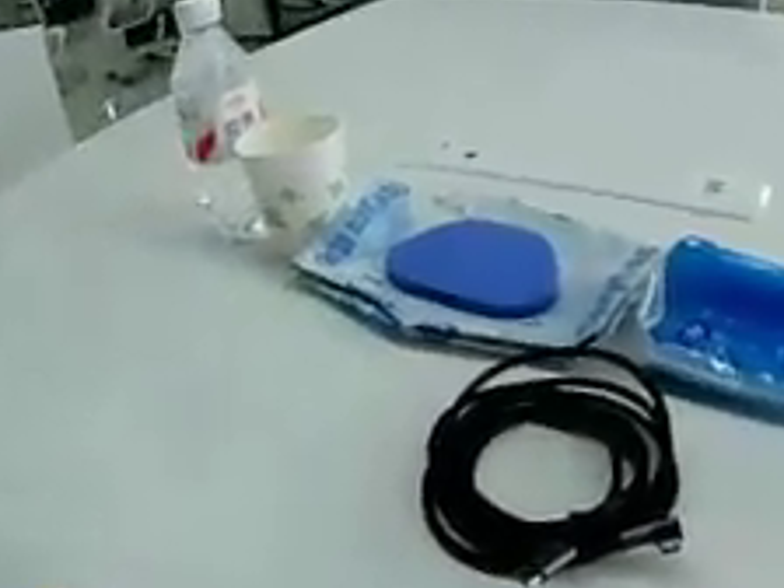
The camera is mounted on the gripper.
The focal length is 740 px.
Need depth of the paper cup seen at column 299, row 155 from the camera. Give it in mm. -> 458 mm
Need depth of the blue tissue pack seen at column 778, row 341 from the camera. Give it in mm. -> 344 mm
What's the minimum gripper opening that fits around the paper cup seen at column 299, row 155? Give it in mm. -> 65 mm
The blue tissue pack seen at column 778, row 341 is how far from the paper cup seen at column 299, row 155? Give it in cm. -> 30.8 cm
